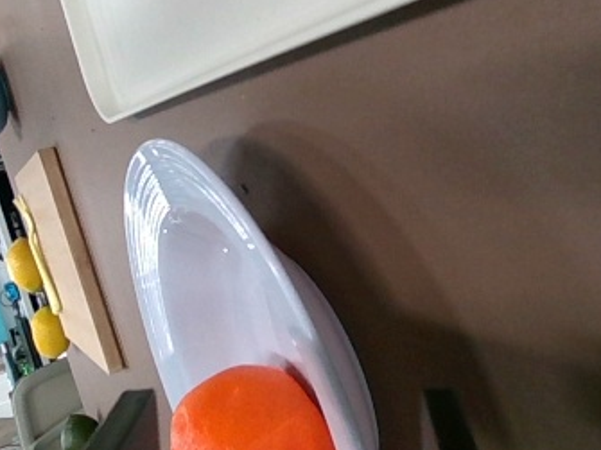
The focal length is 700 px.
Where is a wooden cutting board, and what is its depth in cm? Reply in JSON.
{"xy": [40, 183], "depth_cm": 75.5}
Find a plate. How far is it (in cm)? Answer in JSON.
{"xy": [225, 303], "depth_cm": 32.7}
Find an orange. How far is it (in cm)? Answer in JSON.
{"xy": [252, 447], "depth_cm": 25.2}
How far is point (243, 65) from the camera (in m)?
0.240
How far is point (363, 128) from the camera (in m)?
0.207
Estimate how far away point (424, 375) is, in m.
0.214
